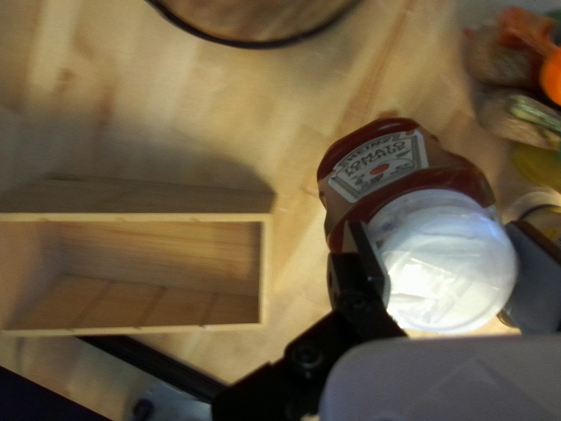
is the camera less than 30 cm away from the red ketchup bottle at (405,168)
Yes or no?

Yes

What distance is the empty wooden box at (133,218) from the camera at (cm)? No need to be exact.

35 cm

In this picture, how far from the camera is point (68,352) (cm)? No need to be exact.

53 cm

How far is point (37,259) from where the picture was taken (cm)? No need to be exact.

42 cm

